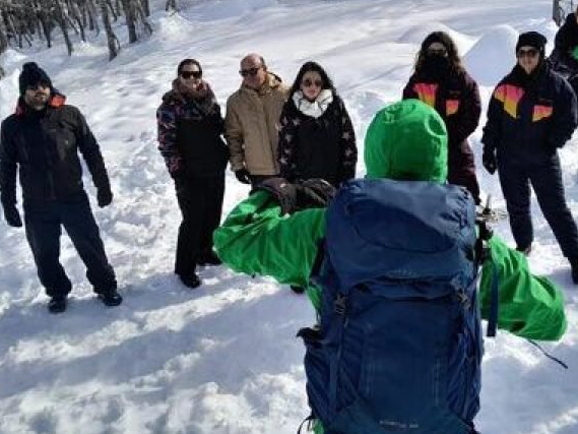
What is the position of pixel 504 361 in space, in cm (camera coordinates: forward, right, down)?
(420, 141, 94)

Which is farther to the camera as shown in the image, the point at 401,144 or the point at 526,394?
the point at 526,394

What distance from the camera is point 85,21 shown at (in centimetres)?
4588

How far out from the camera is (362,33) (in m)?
20.6

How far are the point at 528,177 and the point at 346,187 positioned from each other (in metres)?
3.63

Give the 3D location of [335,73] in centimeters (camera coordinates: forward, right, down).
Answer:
(1276, 92, -283)

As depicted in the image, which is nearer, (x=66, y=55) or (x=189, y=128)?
(x=189, y=128)

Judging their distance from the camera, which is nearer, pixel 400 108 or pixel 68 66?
pixel 400 108

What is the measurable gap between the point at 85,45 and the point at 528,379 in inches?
1383

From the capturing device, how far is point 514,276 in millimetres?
2185

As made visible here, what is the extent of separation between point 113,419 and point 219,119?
2472 millimetres

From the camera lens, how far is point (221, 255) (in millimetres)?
2329

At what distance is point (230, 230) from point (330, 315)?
0.48 meters

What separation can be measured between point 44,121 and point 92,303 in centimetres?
154

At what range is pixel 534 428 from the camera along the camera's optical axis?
363 cm

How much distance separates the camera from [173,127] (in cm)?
523

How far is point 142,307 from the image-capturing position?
5.33 meters

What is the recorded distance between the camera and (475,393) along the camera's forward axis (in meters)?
2.10

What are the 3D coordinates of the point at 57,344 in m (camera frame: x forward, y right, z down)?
(4.97, -1.71, 0.94)

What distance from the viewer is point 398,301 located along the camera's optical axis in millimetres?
1920

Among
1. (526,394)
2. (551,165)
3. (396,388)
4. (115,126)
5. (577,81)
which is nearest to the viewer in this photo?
(396,388)

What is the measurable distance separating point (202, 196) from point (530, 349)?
9.32 feet

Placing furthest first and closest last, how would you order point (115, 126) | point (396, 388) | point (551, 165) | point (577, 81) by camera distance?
point (115, 126) > point (577, 81) > point (551, 165) > point (396, 388)
